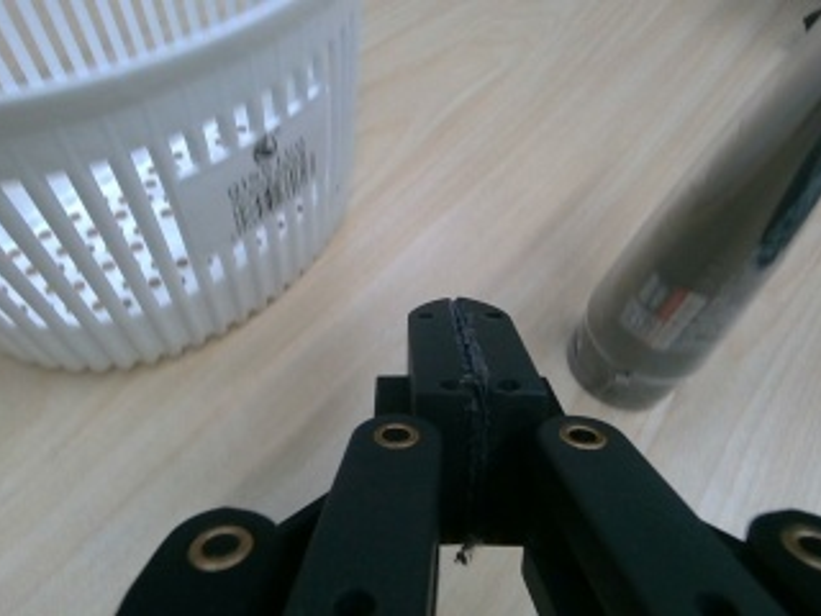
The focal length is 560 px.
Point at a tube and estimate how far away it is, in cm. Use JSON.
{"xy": [696, 257], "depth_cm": 12.6}
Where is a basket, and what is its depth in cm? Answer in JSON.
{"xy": [106, 165], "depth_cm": 11.4}
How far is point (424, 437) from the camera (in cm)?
7.2
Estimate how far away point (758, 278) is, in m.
0.13
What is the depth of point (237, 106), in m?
0.12
